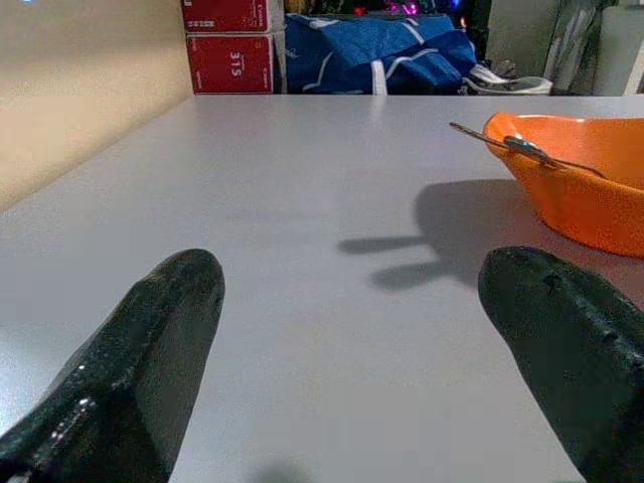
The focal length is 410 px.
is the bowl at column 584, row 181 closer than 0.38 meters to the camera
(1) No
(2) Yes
2
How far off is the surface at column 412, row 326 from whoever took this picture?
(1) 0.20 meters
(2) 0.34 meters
1
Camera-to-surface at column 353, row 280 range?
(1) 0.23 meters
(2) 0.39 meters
1
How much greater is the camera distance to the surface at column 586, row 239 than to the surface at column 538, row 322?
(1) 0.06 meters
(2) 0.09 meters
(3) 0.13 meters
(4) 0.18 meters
4
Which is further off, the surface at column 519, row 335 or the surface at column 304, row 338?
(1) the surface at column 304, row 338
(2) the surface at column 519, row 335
1
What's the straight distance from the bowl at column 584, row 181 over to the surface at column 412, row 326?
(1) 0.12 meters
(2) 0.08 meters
1
